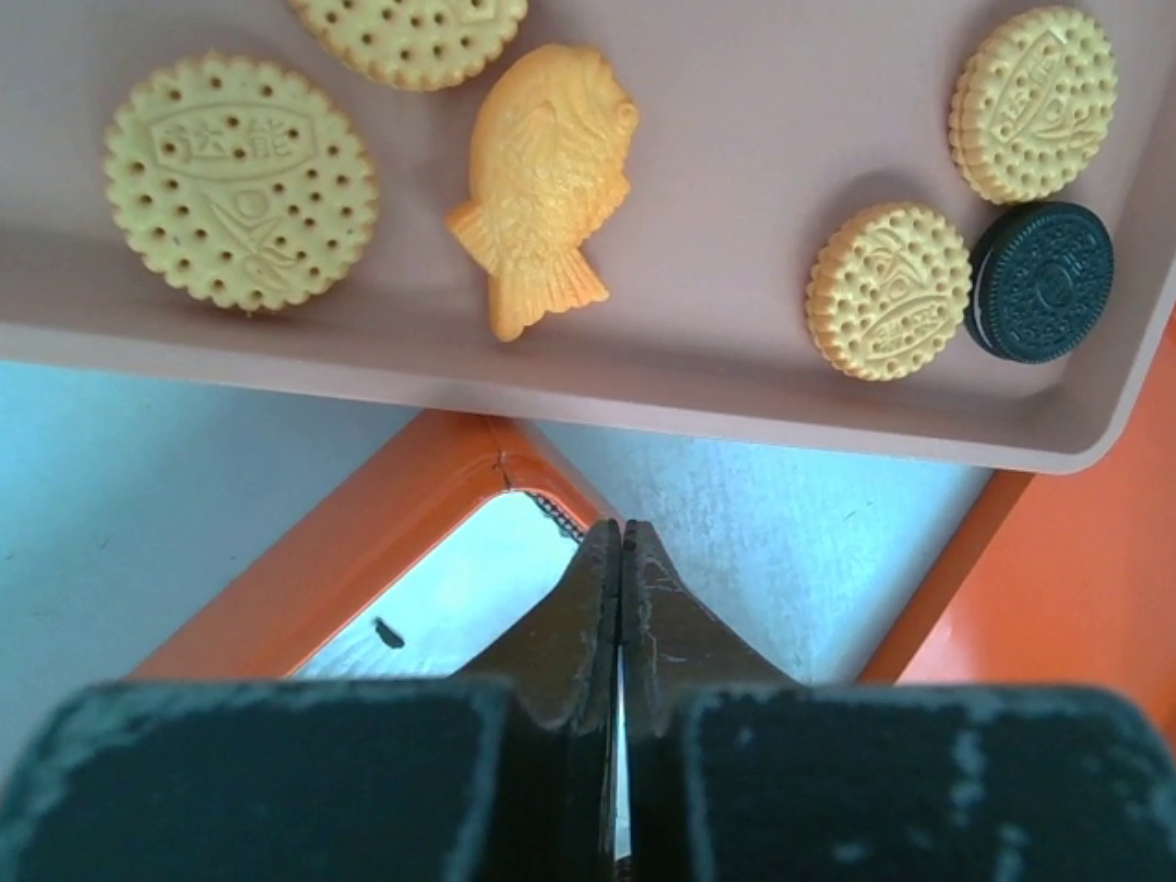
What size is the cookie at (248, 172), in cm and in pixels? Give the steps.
True size ≈ 4.8 cm
Edge pixels: (147, 266), (329, 99)
Apparent size = √((329 − 147)² + (266 − 99)²) = 247 px
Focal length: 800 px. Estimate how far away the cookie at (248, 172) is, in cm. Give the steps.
Distance = focal length × true size ÷ apparent size = 800 × 4.8 ÷ 247 = 15.5 cm
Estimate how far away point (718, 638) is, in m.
0.089
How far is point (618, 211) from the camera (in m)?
0.190
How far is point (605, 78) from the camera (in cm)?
16.3
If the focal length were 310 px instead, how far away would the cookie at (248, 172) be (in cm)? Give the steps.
Distance = focal length × true size ÷ apparent size = 310 × 4.8 ÷ 247 = 6.0 cm
